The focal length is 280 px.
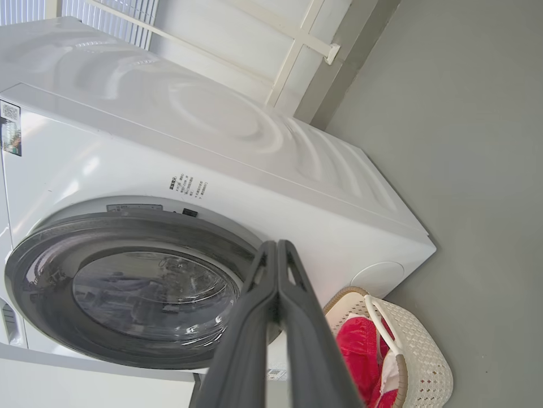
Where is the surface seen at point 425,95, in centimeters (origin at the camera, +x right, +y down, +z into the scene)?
(36.4, -25.5, 68.2)

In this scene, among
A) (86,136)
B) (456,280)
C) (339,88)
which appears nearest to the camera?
(86,136)

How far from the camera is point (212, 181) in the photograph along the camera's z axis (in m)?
0.382

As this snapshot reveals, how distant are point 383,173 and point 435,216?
0.713ft

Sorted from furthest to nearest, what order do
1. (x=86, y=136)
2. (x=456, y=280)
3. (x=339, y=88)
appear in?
(x=339, y=88)
(x=456, y=280)
(x=86, y=136)

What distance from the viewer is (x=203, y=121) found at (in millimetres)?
501

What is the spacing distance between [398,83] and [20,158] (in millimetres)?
846

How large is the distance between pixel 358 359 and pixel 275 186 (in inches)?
13.06

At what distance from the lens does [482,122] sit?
1.698 feet

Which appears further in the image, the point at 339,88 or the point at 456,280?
the point at 339,88

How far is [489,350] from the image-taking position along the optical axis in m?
0.394

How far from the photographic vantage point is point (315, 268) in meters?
0.501

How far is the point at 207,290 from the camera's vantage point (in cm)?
53.6

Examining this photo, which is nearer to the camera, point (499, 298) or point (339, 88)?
point (499, 298)

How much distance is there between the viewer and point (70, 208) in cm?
38.5

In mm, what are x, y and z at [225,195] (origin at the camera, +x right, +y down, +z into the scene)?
(-64, -11, 392)

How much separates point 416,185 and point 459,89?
0.209 metres

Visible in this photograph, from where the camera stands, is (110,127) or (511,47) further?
(511,47)

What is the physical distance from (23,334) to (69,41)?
588 mm

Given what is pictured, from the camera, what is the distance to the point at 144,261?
0.461m

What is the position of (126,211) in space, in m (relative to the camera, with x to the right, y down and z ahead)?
(-0.197, 0.010, 0.376)

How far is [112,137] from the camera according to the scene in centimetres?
34.7

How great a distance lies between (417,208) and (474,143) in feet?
0.519
